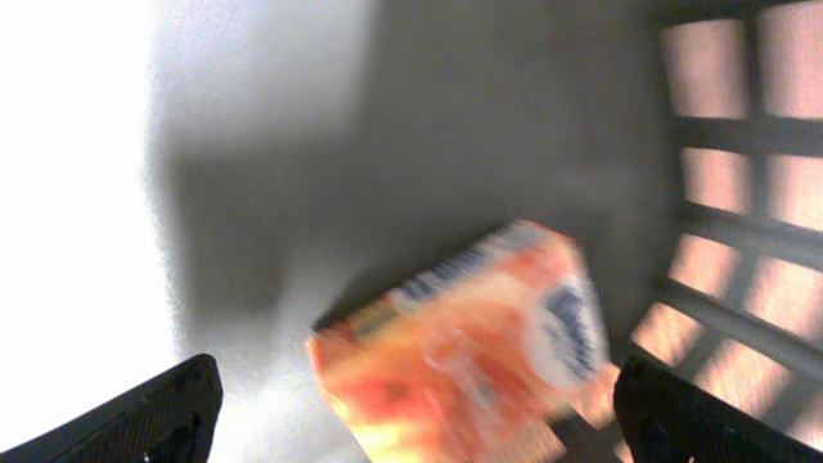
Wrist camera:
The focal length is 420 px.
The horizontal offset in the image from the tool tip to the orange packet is 1.1cm right.
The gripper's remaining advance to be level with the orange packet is 0.9cm.
